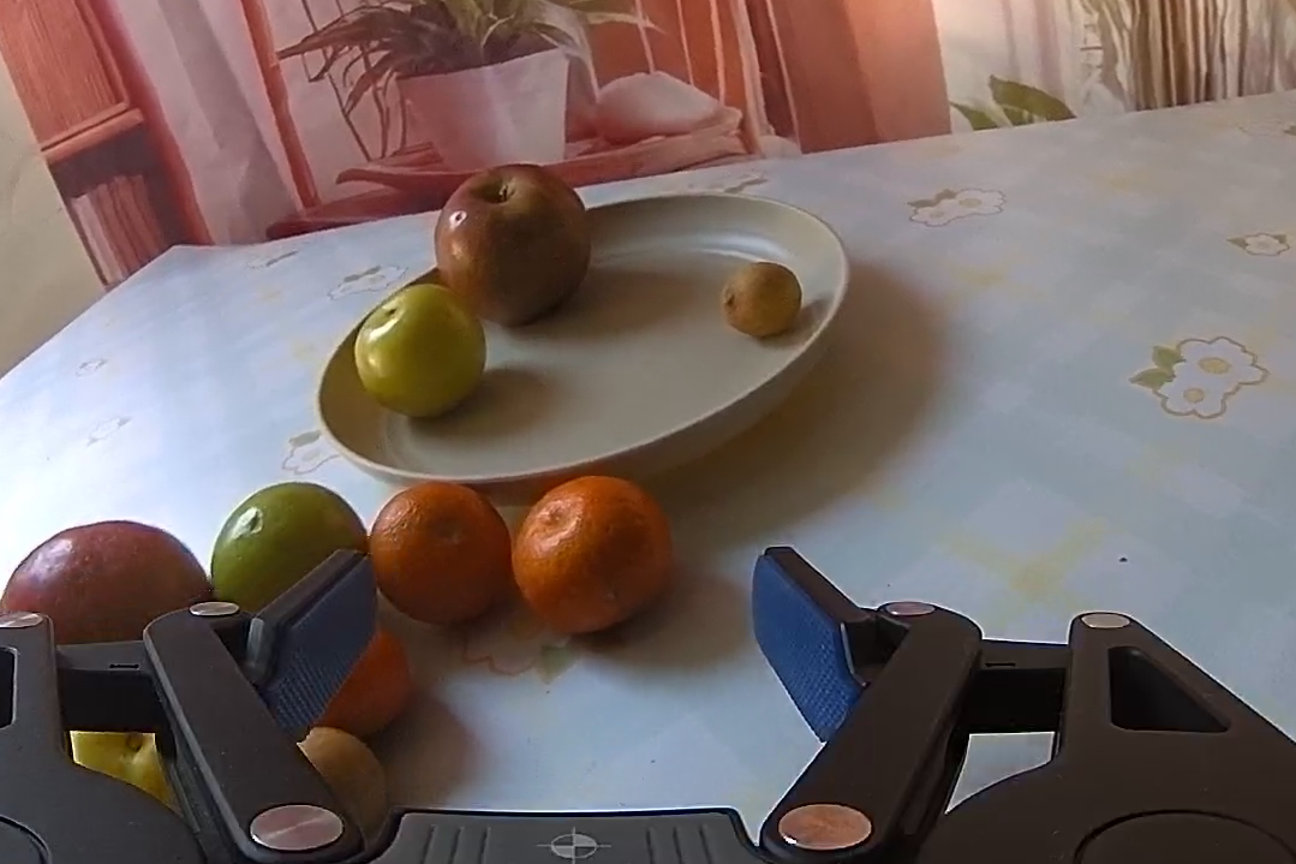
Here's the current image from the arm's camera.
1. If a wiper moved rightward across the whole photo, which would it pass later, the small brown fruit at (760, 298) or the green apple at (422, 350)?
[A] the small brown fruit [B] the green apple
A
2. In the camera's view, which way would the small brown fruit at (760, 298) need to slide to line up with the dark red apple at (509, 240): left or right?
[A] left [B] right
A
